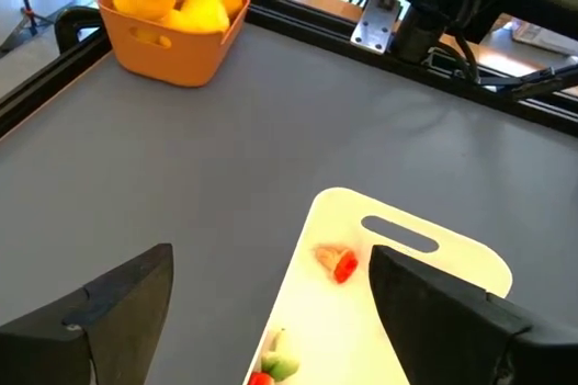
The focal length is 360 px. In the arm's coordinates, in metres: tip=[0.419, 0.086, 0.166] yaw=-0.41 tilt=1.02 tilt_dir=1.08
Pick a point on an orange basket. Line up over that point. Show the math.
Orange basket: pixel (181, 64)
Going straight down, the gripper lands at: (219, 383)
Offset right in the picture ≈ -0.058 m
Offset up in the picture ≈ 0.315 m
Picture right, in the arm's axes = (cos(yaw), sin(yaw)) = (cos(-0.41), sin(-0.41)) = (0.917, -0.399)
Picture up, in the arm's axes = (-sin(yaw), cos(yaw)) = (0.399, 0.917)
Move = offset right · picture right + offset up · picture up = -0.058 · (0.917, -0.399) + 0.315 · (0.399, 0.917) = (0.072, 0.312) m
Target = tip + move = (0.419, 0.086) + (0.072, 0.312) = (0.491, 0.398) m
Length of the move = √(0.072² + 0.312²) = 0.320 m
Lined up before moving (within 0.02 m)? 0.320 ≥ 0.02, so no
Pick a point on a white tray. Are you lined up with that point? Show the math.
White tray: pixel (325, 312)
Going straight down, the gripper lands at: (219, 383)
Offset right in the picture ≈ 0.082 m
Offset up in the picture ≈ 0.053 m
Picture right, in the arm's axes = (cos(yaw), sin(yaw)) = (cos(-0.41), sin(-0.41)) = (0.917, -0.399)
Picture up, in the arm's axes = (-sin(yaw), cos(yaw)) = (0.399, 0.917)
Move = offset right · picture right + offset up · picture up = 0.082 · (0.917, -0.399) + 0.053 · (0.399, 0.917) = (0.096, 0.016) m
Target = tip + move = (0.419, 0.086) + (0.096, 0.016) = (0.515, 0.102) m
Length of the move = √(0.096² + 0.016²) = 0.097 m
Lined up (within 0.02 m)? 0.097 ≥ 0.02, so no
